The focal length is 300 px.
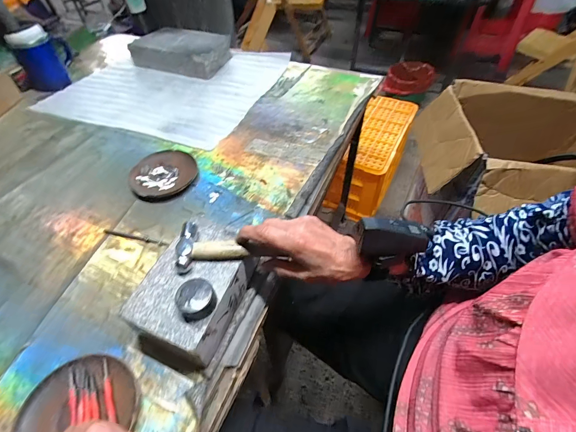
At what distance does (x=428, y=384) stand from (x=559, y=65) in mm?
1922

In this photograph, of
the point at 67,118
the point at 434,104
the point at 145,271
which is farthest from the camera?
the point at 67,118

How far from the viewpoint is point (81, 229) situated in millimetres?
455

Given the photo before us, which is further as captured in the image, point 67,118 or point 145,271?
point 67,118

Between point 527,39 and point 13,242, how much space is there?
2232mm

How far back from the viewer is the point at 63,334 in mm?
354

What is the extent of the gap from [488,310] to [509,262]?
11.3 cm

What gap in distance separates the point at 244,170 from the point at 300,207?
0.142m

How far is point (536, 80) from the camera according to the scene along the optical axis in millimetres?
1504

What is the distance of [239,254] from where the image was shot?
336 mm

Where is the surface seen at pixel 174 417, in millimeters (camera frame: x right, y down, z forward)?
(-116, 205, 298)

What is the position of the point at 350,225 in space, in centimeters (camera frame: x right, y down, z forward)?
(24.5, 3.5, 117.0)

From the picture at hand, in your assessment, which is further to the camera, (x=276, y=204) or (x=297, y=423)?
(x=276, y=204)

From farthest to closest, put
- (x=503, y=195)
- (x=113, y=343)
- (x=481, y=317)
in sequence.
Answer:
(x=503, y=195) > (x=113, y=343) > (x=481, y=317)

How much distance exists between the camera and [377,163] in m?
0.986

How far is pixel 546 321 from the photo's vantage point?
19.2cm

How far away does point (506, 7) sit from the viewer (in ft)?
5.917

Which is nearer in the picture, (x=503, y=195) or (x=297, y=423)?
(x=297, y=423)

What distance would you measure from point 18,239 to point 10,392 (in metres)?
0.235

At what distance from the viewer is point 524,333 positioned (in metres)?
0.200

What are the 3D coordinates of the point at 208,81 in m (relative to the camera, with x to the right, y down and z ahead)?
(-0.205, -0.345, 0.756)

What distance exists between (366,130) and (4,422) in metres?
1.137

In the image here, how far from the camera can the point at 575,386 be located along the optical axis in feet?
0.538
